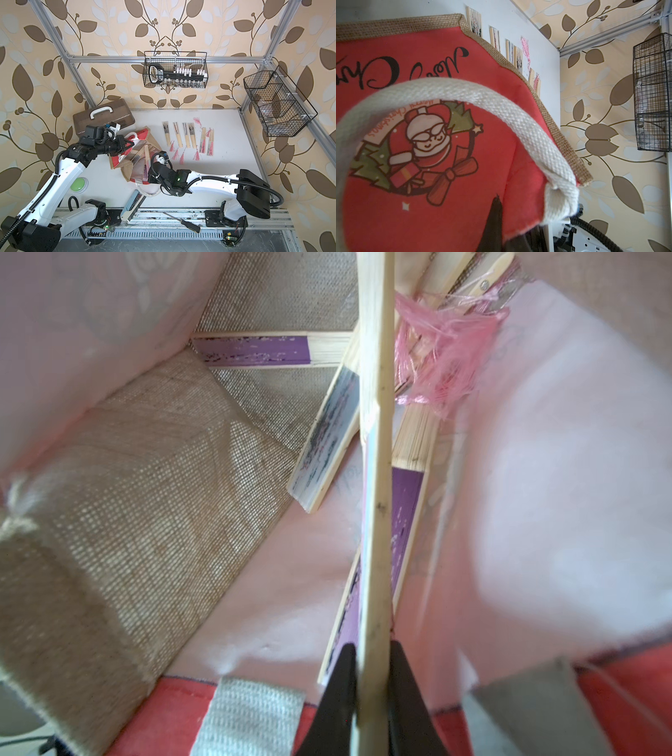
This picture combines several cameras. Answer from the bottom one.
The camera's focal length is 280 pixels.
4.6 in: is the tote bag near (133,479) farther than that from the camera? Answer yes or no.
Yes
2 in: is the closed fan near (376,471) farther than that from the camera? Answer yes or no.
Yes
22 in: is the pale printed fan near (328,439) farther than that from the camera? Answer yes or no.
No
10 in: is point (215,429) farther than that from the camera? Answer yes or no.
No
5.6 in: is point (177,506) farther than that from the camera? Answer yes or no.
Yes
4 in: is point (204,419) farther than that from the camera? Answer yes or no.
Yes
